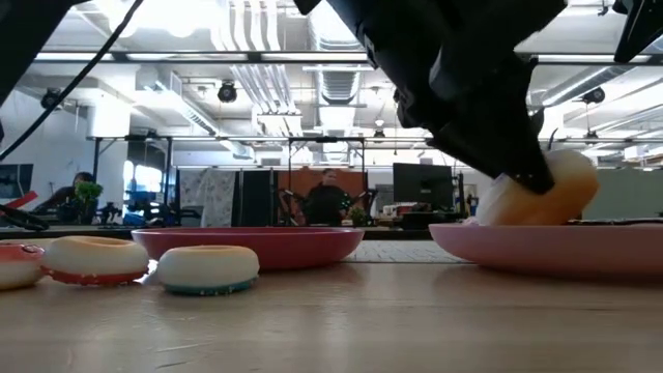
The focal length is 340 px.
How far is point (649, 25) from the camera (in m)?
0.269
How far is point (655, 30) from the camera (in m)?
0.268
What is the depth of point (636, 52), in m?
0.309
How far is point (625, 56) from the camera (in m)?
0.313
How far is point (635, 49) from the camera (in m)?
0.310
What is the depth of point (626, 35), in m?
0.314
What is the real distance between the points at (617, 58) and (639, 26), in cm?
4.8
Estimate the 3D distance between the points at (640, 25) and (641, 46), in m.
0.049
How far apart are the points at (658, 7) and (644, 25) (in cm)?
1.3
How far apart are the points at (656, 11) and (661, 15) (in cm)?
0.4
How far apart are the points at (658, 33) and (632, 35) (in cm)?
5.8
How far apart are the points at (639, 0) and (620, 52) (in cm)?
5.1
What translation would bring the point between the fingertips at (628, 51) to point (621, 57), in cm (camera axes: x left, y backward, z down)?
-0.9, -1.8, -0.1
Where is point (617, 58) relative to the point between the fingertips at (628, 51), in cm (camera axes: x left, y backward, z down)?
-0.7, -1.9, -0.1
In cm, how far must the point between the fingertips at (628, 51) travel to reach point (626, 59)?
2.1
